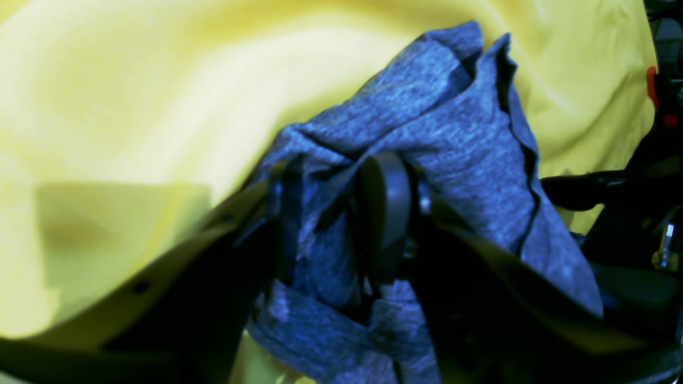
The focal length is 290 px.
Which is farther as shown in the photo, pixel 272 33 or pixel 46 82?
pixel 272 33

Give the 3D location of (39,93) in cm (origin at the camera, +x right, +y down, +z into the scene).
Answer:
(-9.2, -3.0, 8.4)

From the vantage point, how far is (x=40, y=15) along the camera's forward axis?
0.082 metres

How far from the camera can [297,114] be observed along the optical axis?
125mm

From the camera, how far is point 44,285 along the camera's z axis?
0.091 meters

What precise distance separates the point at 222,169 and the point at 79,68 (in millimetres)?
52

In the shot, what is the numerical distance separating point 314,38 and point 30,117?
0.101 metres

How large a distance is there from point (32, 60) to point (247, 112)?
0.205ft

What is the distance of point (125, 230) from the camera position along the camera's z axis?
10.0cm

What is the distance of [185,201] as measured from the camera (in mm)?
109

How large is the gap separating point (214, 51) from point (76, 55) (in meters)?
0.041

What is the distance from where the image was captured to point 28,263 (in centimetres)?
8.8

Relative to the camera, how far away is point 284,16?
118 millimetres

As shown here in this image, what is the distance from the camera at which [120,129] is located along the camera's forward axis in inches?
3.78

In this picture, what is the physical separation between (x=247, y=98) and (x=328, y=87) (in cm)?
3.7

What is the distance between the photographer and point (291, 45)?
12.2 centimetres

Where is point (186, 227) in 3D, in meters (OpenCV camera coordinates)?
(-0.061, 0.012, 0.109)

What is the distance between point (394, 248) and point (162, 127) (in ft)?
0.296

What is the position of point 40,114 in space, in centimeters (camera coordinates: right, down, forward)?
(-9.2, -2.4, 8.5)

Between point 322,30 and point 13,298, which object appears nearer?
point 13,298

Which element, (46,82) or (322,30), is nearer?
(46,82)
